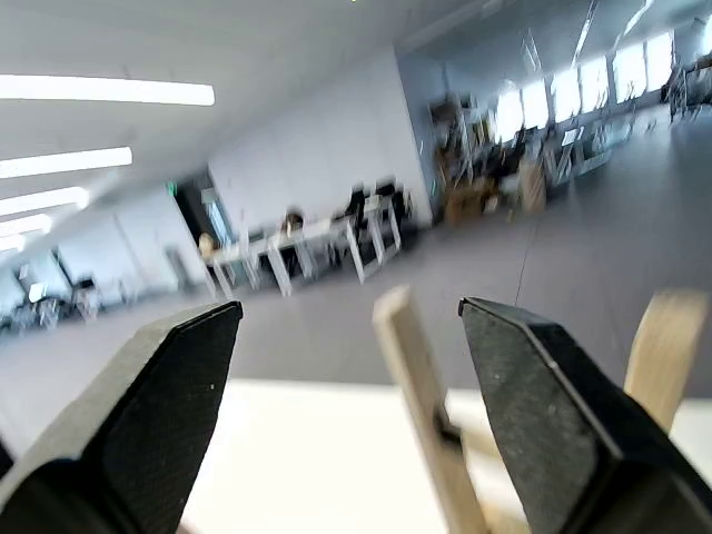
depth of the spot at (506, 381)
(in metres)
Roughly 0.075 metres from the viewpoint.
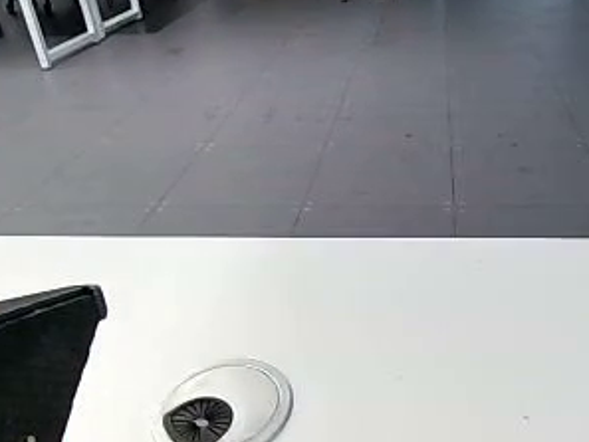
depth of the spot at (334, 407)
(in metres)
Roughly 0.254 metres from the viewpoint.
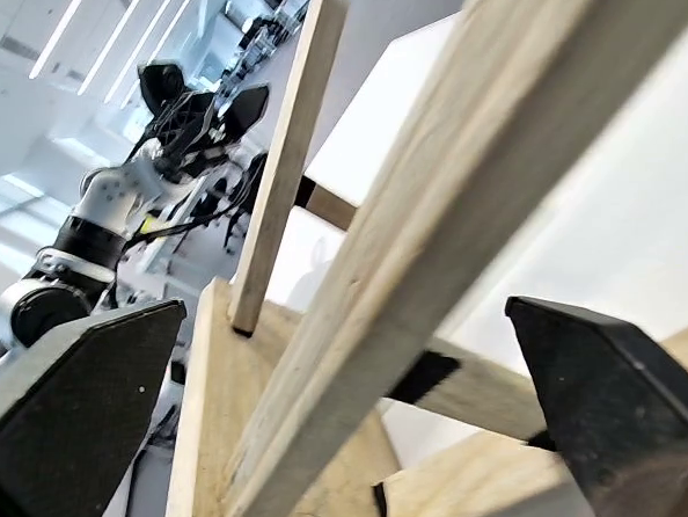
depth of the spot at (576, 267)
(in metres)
Roughly 0.220 metres from the viewpoint.
